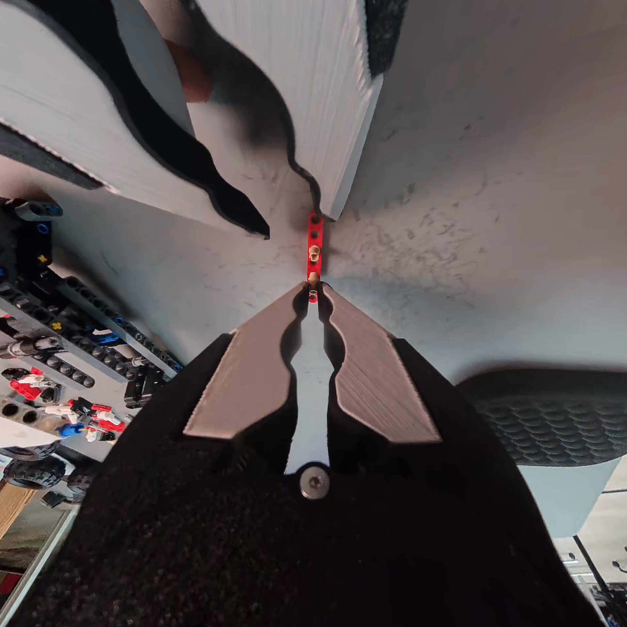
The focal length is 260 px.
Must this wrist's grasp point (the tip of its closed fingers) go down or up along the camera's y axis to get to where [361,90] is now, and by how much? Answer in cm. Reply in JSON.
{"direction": "up", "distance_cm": 3.2}

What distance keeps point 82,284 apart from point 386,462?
0.583ft

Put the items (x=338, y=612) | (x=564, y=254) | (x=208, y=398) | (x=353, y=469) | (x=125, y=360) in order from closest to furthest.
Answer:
(x=338, y=612) → (x=208, y=398) → (x=564, y=254) → (x=353, y=469) → (x=125, y=360)

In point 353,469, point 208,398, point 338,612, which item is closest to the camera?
point 338,612

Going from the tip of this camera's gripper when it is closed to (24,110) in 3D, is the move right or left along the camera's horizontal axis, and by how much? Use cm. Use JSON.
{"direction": "left", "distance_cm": 5.5}

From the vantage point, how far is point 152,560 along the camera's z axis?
0.137 ft

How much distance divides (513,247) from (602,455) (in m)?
0.25

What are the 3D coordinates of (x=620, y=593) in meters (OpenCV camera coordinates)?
(3.701, 3.374, 3.170)

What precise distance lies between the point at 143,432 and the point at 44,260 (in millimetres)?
127

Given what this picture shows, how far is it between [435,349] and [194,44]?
20.6 cm

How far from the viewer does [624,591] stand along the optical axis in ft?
10.42

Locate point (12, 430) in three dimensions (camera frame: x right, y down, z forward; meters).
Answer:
(-0.132, 0.051, 0.115)

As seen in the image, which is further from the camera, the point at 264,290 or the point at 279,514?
the point at 264,290

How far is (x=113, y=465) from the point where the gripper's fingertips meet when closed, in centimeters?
11.5

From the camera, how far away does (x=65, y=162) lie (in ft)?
0.20

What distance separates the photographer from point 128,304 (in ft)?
0.57

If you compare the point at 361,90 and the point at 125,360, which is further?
the point at 125,360

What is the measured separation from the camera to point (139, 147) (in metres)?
0.06

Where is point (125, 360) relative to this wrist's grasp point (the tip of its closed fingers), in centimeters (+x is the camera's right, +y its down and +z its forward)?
(-14.0, 4.9, 4.4)

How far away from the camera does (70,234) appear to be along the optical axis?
14.5 cm

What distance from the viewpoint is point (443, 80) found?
10.0cm

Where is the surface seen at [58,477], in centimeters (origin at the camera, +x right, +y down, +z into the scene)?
(-31.1, 20.0, 32.1)

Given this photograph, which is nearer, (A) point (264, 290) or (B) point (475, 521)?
(B) point (475, 521)

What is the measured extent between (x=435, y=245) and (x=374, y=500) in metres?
0.13

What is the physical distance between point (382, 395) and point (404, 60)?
0.12 m

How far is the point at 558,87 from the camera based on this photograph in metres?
0.10

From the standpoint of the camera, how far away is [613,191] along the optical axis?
0.401ft
